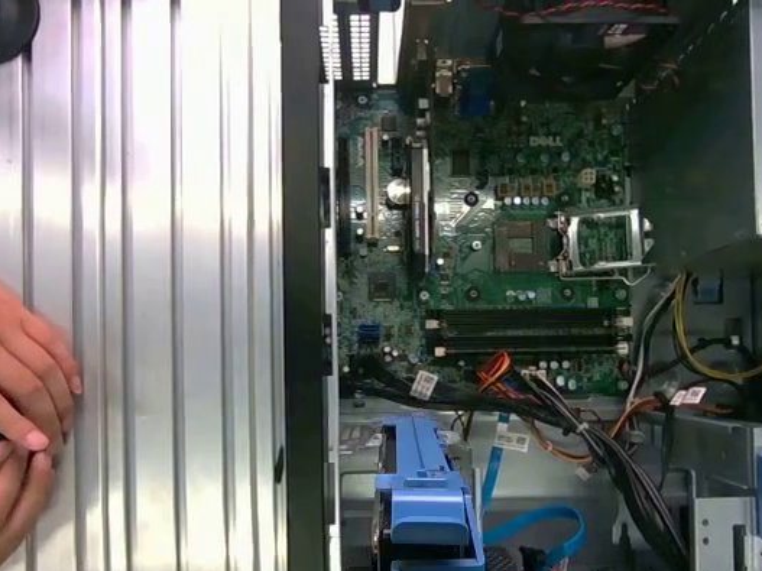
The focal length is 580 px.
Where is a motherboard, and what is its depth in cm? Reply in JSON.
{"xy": [466, 194], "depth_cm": 45.0}
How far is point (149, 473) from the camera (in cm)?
45.7
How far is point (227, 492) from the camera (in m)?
0.457
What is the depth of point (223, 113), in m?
0.462
